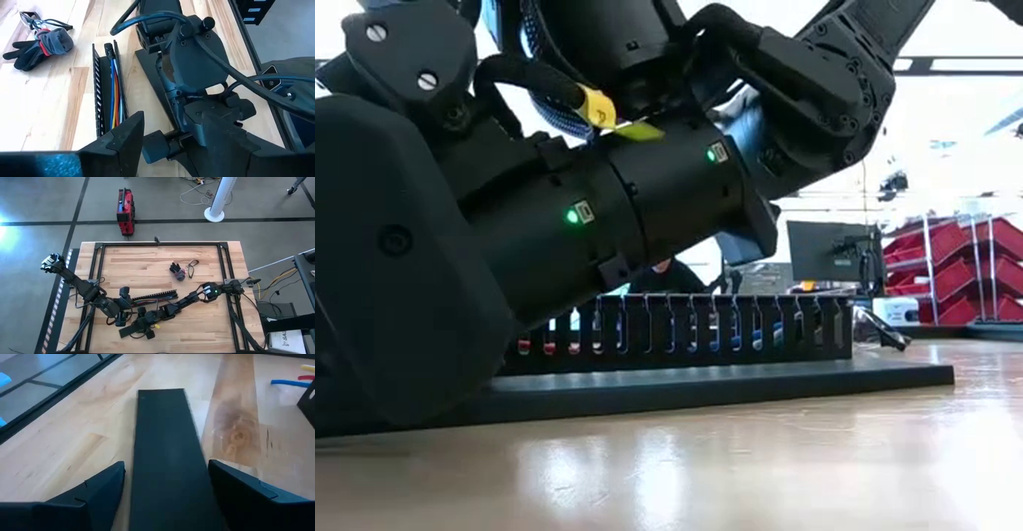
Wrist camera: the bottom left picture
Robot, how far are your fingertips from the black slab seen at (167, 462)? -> Estimated at 0.9 cm.
